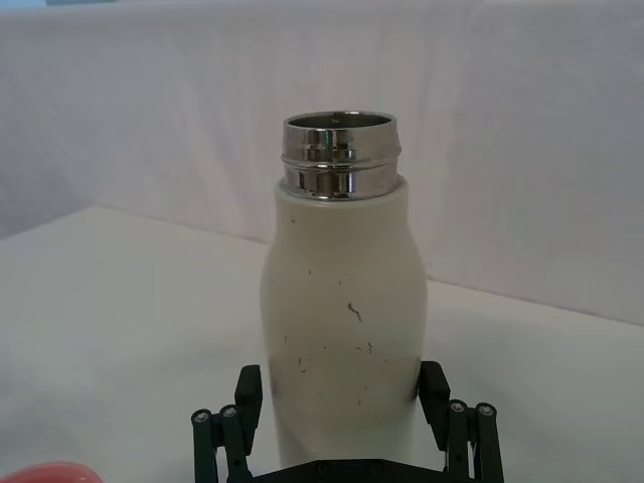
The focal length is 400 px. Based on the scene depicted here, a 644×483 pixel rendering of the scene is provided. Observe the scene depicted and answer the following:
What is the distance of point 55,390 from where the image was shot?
326 mm

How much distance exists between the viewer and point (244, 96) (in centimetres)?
46.5

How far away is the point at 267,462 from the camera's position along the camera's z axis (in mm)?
266

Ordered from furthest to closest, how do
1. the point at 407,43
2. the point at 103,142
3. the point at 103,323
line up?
the point at 103,142
the point at 103,323
the point at 407,43

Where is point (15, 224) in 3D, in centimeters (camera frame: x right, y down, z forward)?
(-67.6, -5.0, 85.6)

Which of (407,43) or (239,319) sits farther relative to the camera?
(239,319)

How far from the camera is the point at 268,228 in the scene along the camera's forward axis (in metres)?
0.545

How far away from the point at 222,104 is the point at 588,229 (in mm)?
420

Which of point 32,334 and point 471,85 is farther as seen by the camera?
point 32,334

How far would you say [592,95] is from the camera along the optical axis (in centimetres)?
31.9

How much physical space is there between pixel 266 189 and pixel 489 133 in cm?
27.5

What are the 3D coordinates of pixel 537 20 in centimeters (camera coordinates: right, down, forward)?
(16.9, -18.2, 31.3)

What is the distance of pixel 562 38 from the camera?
31.1 cm

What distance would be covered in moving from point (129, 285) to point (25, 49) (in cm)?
41.7

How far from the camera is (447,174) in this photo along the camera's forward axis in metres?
0.399

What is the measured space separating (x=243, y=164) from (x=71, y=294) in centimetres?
25.6

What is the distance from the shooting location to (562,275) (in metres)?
0.394

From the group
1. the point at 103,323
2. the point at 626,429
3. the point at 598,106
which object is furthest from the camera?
the point at 103,323

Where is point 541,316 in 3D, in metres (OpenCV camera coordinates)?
(0.222, 0.070, 0.404)

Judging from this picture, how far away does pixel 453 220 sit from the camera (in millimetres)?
418

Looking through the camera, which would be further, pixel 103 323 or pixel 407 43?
pixel 103 323

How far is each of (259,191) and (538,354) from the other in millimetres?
368

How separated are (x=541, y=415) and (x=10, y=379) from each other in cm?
43.6
